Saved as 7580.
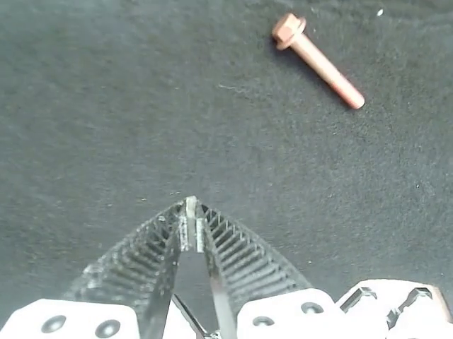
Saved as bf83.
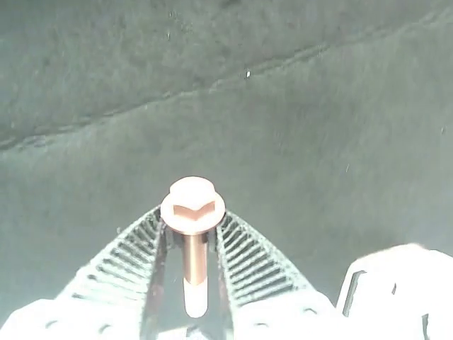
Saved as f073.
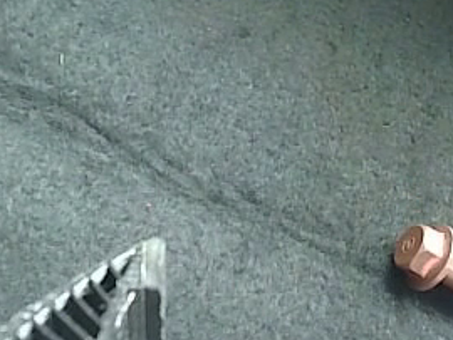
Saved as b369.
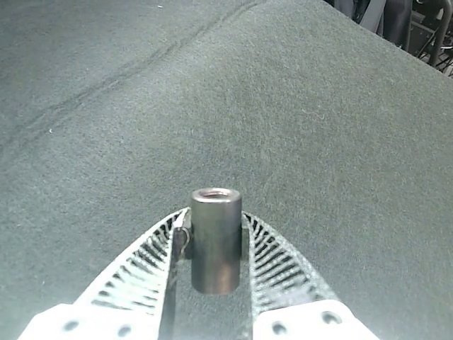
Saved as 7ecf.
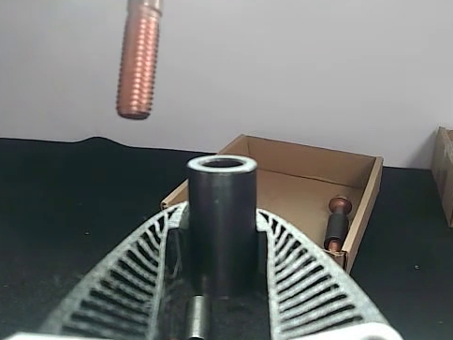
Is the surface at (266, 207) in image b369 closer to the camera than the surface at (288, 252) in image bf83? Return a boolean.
true
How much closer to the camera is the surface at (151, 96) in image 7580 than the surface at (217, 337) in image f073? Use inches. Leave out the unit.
1.2
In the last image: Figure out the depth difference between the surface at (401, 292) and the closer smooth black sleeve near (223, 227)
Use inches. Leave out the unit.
7.5
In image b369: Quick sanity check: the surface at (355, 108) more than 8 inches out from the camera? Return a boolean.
true
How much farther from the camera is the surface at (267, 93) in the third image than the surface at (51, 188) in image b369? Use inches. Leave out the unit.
2.4
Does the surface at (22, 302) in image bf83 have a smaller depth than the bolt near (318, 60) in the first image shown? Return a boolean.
false
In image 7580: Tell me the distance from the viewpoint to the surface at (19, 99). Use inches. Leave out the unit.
7.6
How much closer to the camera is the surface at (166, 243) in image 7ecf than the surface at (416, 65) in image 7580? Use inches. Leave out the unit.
3.2
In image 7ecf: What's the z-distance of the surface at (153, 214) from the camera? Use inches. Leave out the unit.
16.2
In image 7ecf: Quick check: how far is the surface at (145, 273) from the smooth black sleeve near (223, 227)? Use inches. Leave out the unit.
1.0
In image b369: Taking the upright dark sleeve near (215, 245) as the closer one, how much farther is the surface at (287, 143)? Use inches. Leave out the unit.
5.6
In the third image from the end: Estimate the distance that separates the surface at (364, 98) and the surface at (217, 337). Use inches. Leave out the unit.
4.3
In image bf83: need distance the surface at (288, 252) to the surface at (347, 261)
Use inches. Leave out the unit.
2.4
